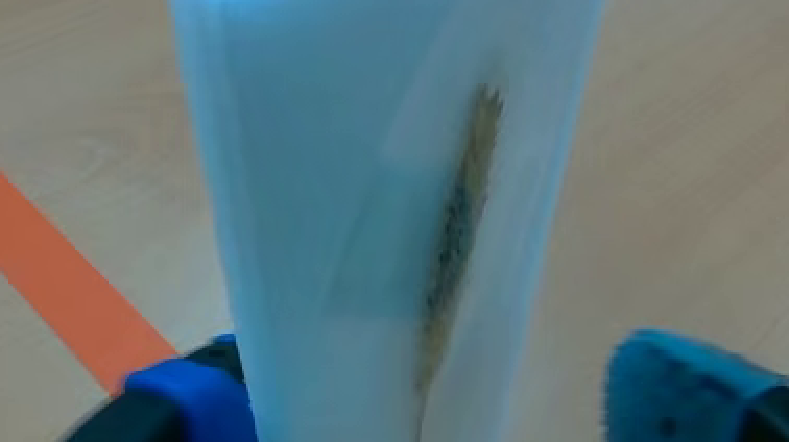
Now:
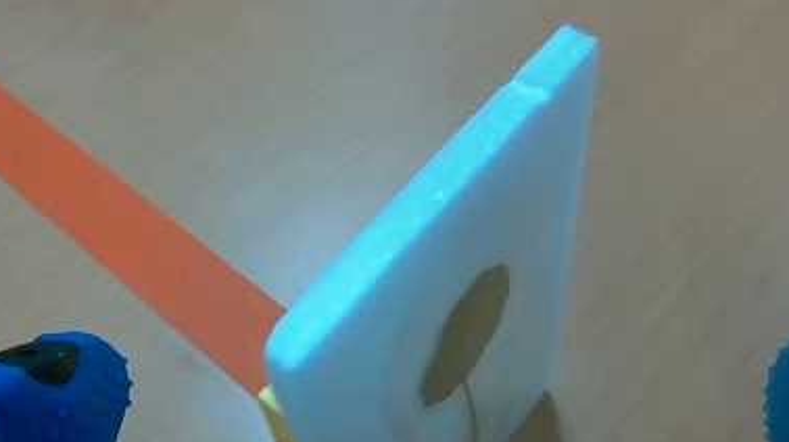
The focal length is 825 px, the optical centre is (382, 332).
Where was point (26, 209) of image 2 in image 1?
[54, 345]
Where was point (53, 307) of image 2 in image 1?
out of view
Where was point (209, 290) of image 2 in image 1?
out of view
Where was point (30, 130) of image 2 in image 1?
[66, 262]
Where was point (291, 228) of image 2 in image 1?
hidden
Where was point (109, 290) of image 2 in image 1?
out of view
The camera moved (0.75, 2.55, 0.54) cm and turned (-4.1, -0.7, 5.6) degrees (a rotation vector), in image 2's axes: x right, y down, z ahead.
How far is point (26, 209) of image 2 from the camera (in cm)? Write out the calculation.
Same point in image 1: (54, 345)
Lens distortion: small
With the camera's turn undone = (54, 345) rotated by (4.1, 0.7, -5.6) degrees = (66, 317)
Parallax in y = 317 - 209 = 108 px
Pixels from centre = 317 - 332 = -15 px
Depth = (focal length · move down - pixels from centre · move ahead) / parallax = (825 · 2.55 - (-15) · 0.54) / 108 = (2103.75 - (-8.1)) / 108 = 2111.85 / 108 = 19.6 cm
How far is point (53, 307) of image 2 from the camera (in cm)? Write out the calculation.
Same point in image 1: out of view, so can't triangulate
Estimated depth ≈ 17.8 cm
